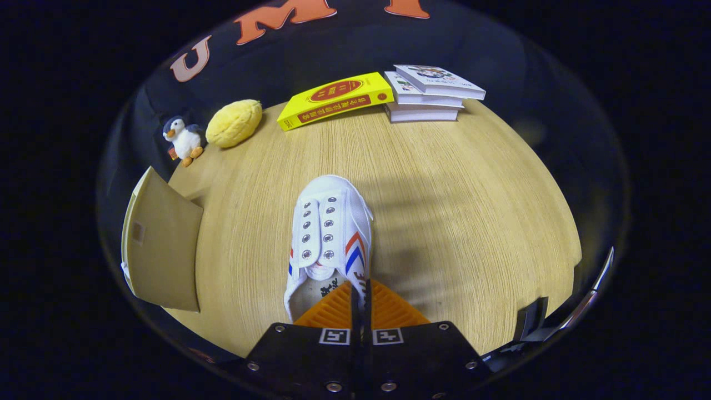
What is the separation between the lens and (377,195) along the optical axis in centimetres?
23.9

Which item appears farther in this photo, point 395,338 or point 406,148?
point 406,148

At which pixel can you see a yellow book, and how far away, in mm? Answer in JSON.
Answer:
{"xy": [335, 100], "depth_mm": 299}

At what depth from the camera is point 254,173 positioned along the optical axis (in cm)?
29.8

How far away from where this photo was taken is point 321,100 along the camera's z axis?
1.033ft

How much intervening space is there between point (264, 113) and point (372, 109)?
1.148 ft

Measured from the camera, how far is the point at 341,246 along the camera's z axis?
14.5cm

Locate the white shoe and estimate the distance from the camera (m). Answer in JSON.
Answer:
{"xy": [328, 233], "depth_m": 0.154}

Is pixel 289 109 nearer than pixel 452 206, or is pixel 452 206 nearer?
pixel 452 206

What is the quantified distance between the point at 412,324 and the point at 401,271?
112 mm

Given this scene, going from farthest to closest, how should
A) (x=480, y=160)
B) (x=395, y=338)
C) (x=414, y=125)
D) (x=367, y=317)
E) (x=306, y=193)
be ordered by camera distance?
(x=414, y=125)
(x=480, y=160)
(x=306, y=193)
(x=367, y=317)
(x=395, y=338)

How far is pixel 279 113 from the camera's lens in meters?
0.413

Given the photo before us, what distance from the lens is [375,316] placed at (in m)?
0.090

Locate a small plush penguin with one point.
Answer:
(181, 139)

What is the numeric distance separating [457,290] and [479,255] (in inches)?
2.20

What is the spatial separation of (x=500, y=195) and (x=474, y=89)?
0.834 feet

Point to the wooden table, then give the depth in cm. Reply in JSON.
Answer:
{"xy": [472, 222], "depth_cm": 20.4}

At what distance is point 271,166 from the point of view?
0.298 metres

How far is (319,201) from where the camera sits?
6.89 inches

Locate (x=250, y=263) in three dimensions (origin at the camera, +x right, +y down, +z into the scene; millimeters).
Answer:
(-158, 92, 213)

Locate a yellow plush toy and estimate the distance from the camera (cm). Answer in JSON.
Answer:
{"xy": [233, 123], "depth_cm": 30.9}

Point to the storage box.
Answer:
(161,244)

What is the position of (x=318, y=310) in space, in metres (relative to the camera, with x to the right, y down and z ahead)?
(-0.028, 0.075, 0.096)
